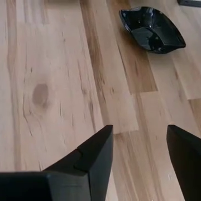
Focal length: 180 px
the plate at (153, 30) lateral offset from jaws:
Right by 3.1 cm.
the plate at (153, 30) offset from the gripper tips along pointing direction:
20.4 cm.
